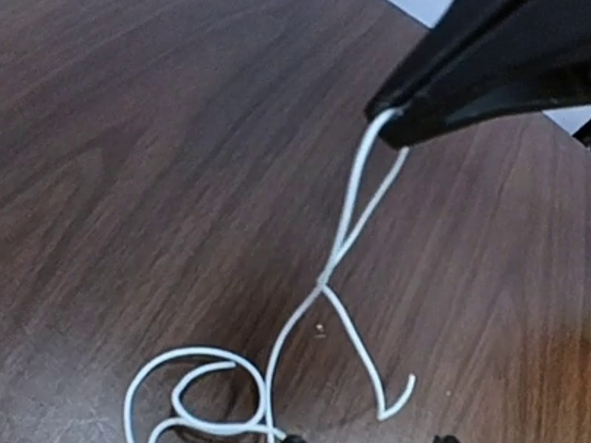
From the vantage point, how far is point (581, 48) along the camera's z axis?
3.31 inches

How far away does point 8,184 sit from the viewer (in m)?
0.162

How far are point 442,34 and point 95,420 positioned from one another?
14.3cm

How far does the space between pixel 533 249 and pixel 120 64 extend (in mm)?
234

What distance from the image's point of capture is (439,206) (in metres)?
0.239

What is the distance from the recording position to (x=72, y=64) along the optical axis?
0.659ft

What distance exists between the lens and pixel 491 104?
0.396ft

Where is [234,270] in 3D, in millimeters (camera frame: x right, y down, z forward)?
(-23, 18, 179)

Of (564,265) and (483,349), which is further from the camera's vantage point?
(564,265)

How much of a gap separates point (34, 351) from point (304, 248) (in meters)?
0.109

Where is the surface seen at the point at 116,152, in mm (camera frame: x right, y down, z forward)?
(-72, -27, 187)

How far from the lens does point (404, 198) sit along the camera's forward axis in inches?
9.12

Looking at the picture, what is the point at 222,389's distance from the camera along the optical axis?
0.505 feet

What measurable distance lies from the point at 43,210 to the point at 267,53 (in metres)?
0.147

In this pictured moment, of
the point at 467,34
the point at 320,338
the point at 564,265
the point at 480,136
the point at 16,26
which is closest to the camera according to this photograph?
the point at 467,34

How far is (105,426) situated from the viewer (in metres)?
0.134

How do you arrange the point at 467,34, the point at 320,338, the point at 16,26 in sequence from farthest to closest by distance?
the point at 16,26
the point at 320,338
the point at 467,34

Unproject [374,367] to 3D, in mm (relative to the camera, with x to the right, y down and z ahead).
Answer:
(29, 55, 177)

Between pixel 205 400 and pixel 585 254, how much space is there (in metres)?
0.243

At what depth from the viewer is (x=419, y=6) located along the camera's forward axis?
38.7 cm

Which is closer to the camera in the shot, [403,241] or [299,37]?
[403,241]

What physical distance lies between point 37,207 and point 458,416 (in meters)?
0.178

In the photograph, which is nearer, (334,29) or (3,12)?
(3,12)
